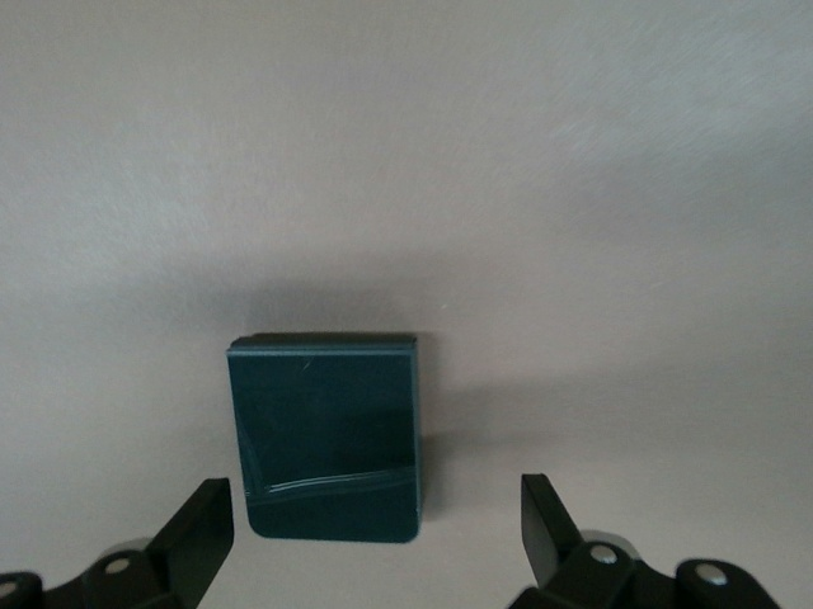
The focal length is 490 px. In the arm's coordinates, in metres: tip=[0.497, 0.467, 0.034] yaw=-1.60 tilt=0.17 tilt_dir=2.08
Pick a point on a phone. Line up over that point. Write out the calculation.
Phone: pixel (324, 434)
Where the gripper would land: (386, 459)
Offset right in the picture ≈ -0.023 m
Offset up in the picture ≈ 0.008 m
Picture right, in the arm's axes = (cos(yaw), sin(yaw)) = (cos(-1.60), sin(-1.60)) = (-0.029, -1.000)
Picture up, in the arm's axes = (-sin(yaw), cos(yaw)) = (1.000, -0.029)
Move = offset right × picture right + offset up × picture up = -0.023 × (-0.029, -1.000) + 0.008 × (1.000, -0.029) = (0.009, 0.023) m
New position = tip + move = (0.497, 0.467) + (0.009, 0.023) = (0.506, 0.490) m
Length of the move = √(0.009² + 0.023²) = 0.025 m
Lined up before the move (within 0.02 m)? 0.025 ≥ 0.02, so no
